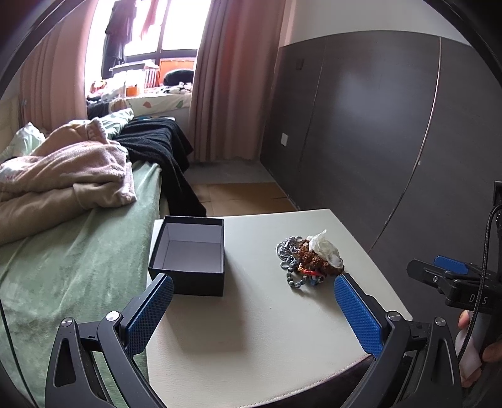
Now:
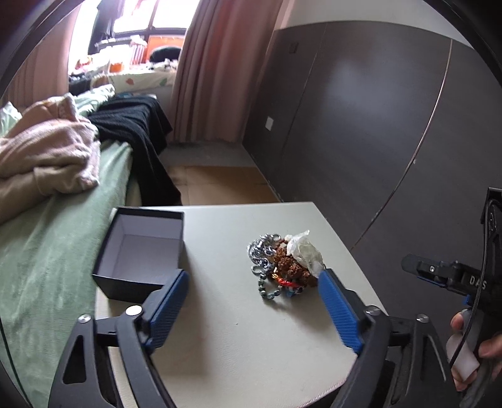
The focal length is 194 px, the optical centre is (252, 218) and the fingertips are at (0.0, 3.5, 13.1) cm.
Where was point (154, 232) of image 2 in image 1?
[197, 237]
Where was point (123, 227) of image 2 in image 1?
[168, 234]
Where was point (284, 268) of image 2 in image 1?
[307, 260]
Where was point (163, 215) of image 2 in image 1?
[205, 222]
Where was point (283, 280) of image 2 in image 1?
[307, 270]
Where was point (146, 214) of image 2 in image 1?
[190, 221]
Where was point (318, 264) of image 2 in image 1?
[336, 258]
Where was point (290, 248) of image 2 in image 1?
[311, 245]
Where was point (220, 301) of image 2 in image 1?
[256, 290]
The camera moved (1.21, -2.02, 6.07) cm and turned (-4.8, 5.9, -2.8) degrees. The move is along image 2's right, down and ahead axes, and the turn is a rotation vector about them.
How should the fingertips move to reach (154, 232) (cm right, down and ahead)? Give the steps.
Same point in image 1: (197, 237)
Lens distortion: too large to triangulate
Estimated depth: about 26.5 cm
Right of the camera: about -14.7 cm
Down from the camera: about 2.1 cm
From the fingertips = (right, down, depth) - fingertips = (-14.7, 2.1, 26.5) - (0.0, 3.5, 13.1) = (-14.7, -1.4, 13.4) cm
Between the fingers? no
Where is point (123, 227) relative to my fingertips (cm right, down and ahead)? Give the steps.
Same point in image 1: (168, 234)
Lens distortion: too large to triangulate
Estimated depth: about 24.6 cm
Right of the camera: about -19.6 cm
Down from the camera: about 1.4 cm
From the fingertips = (right, down, depth) - fingertips = (-19.6, 1.4, 24.6) - (0.0, 3.5, 13.1) = (-19.6, -2.1, 11.5) cm
Between the fingers? no
